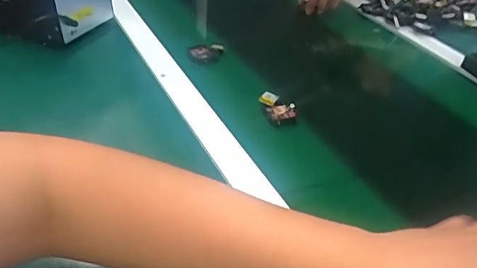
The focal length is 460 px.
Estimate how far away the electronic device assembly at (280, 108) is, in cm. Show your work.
Edges: (258, 99), (296, 118)
Physical span ≈ 5.3 cm
Span in pixels = √((296 - 258)² + (118 - 99)²) = 42 px
Distance = focal length × physical span / span in pixels = 460 × 5.3 / 42 = 58.0 cm
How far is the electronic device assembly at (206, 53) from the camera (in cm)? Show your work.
Edges: (187, 53), (224, 51)
Physical span ≈ 5.5 cm
Span in pixels = √((224 - 187)² + (53 - 51)²) = 37 px
Distance = focal length × physical span / span in pixels = 460 × 5.5 / 37 = 68.4 cm
